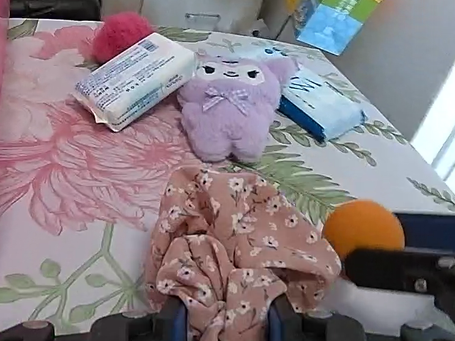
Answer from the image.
(1) Pulled directly away from the camera, would the purple plush lead the way ahead of the orange ball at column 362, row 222?
Solution: yes
(2) Looking at a see-through print of this image from the printed side, is the purple plush to the right or left of the orange ball?
Solution: left
(3) A hand sweeping in sideways from the left side of the frame would come level with which one first, the purple plush or the orange ball?
Solution: the purple plush
